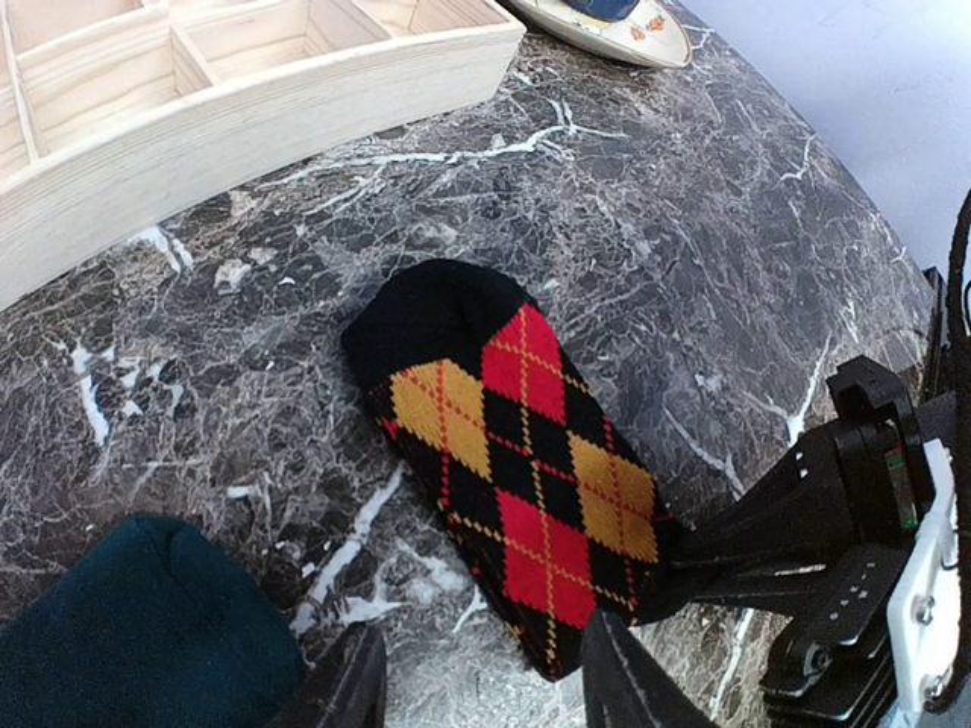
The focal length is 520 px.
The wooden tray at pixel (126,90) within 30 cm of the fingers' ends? yep
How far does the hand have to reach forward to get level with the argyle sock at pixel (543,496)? 82 mm
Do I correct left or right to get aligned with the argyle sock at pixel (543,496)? right
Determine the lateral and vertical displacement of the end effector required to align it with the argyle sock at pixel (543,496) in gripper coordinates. right by 23 mm / down by 29 mm
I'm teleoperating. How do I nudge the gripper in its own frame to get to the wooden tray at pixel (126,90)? left by 163 mm / up by 128 mm / forward by 156 mm
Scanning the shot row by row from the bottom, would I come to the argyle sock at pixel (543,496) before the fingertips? nope
